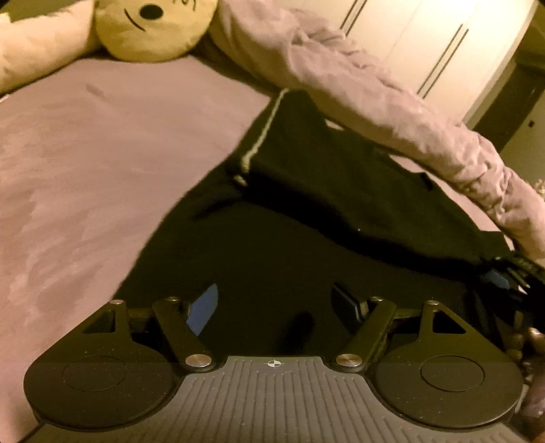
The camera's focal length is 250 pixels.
<question>Find the black garment and give the pixel.</question>
<answer>306,204</answer>
<question>Locate a yellow plush toy and estimate the distance from the camera (centimetres).</question>
<answer>149,27, 32.8 cm</answer>
<question>For this image, determine the depth of the rolled pink duvet near 374,89. Report lengths in centimetres. Tell me briefly.</question>
<answer>45.3 cm, roughly.</answer>
<question>Can you tell me which is farther away, the pink bed sheet near 85,163 or pixel 283,73? Tell me briefly.</question>
<answer>It's pixel 283,73.</answer>
